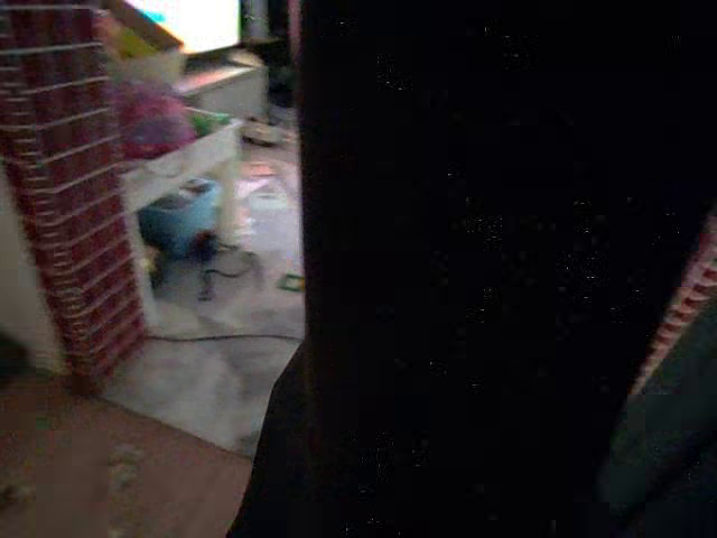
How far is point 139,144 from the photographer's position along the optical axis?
94.8cm

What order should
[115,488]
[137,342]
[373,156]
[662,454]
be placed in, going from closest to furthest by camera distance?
[373,156] < [662,454] < [115,488] < [137,342]

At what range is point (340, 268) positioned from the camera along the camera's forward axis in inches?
1.89

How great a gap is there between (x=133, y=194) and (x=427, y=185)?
1046 millimetres

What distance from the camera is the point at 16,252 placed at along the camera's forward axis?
748 millimetres

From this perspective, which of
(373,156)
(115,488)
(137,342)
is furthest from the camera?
(137,342)

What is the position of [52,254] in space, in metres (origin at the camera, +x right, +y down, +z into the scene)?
(-0.510, -0.018, 0.749)

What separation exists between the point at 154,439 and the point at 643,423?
834 mm

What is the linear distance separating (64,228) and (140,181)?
0.784 ft

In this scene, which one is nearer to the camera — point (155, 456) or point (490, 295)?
point (490, 295)

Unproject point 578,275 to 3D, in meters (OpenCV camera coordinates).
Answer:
(0.023, 0.001, 0.047)

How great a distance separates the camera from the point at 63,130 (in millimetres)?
693

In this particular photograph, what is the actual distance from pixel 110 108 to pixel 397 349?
88.5cm

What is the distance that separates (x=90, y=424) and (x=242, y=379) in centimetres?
30.3

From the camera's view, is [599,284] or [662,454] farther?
[662,454]

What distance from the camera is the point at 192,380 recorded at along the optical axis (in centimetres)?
100.6

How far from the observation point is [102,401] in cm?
92.5

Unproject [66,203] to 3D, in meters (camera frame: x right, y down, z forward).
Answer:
(-0.483, -0.102, 0.745)

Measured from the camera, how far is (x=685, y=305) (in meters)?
0.51

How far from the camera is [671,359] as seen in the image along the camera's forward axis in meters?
0.54

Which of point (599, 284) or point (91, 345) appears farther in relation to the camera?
point (91, 345)

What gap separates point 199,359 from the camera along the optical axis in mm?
1060

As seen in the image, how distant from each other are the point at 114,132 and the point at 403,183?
0.90m
